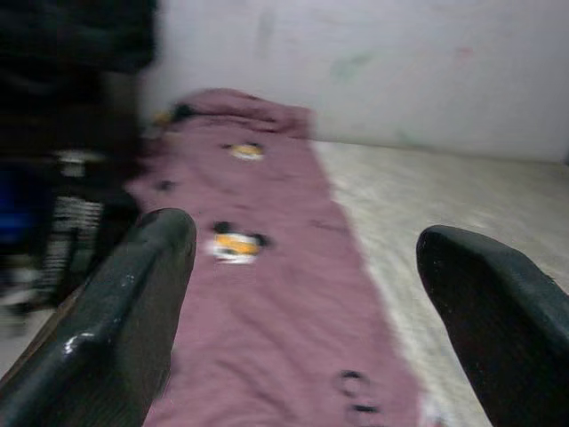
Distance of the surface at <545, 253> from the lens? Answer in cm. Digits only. 89.7
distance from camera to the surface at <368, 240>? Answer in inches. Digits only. 32.7
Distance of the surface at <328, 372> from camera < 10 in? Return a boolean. false
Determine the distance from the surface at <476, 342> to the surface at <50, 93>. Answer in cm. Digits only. 100.7
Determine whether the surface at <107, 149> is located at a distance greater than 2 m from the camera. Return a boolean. false
